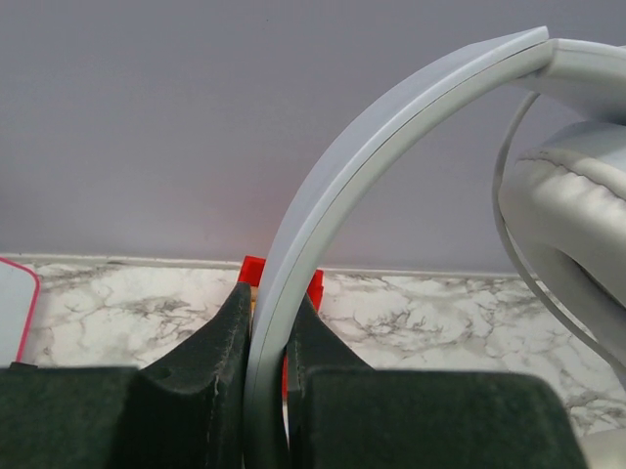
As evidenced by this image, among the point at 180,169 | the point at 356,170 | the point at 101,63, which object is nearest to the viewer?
the point at 356,170

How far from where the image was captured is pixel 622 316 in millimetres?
115

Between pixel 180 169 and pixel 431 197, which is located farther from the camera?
pixel 431 197

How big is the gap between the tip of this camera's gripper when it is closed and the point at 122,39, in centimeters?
41.7

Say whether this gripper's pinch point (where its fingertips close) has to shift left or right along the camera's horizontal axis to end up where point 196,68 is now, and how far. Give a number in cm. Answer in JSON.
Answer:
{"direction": "left", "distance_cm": 11.8}

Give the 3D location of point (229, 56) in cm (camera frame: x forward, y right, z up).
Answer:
(46.4, -9.3, 19.7)

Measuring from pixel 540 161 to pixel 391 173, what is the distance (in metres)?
0.498

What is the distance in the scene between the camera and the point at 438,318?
0.702 m

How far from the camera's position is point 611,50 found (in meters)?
0.091

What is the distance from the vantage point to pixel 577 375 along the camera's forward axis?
664mm

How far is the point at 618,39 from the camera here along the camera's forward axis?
0.485 meters

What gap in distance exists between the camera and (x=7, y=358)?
0.514 meters

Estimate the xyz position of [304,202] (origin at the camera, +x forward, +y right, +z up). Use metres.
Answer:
(0.097, -0.002, 0.007)

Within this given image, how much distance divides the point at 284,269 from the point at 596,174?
2.99 inches

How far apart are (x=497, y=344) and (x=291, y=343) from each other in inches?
26.78

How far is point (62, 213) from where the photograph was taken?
2.028 feet

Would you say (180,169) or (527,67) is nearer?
(527,67)

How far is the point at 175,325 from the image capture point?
62.3cm

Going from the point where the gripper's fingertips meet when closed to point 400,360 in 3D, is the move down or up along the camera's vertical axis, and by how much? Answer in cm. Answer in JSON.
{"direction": "down", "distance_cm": 16.8}

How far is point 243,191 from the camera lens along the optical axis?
60.9 cm

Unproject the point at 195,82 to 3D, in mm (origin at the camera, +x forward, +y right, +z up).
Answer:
(483, -137, 176)

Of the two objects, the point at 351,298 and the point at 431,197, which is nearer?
the point at 431,197

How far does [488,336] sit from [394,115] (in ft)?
2.258

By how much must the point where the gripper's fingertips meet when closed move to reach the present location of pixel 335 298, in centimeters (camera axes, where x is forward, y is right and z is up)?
(55.3, 5.0, -8.5)

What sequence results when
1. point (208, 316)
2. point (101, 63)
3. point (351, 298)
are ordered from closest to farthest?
point (101, 63) → point (208, 316) → point (351, 298)

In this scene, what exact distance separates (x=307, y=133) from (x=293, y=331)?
0.473 meters

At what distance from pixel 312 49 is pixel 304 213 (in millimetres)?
422
